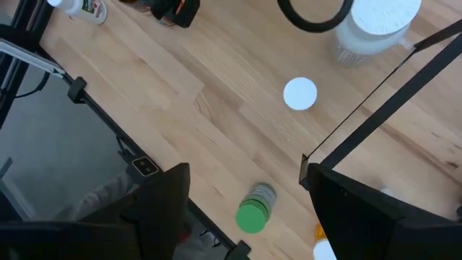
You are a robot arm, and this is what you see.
Q1. Would nudging the camera rightward bring the white bottle at (89, 10) closer to the middle of the view?
A1. No.

Q2. From the camera's view, the space between the white bottle at (89, 10) and the large white cap at (300, 91) lies on which side of the large white cap at (300, 91), right or left?
A2. Left.

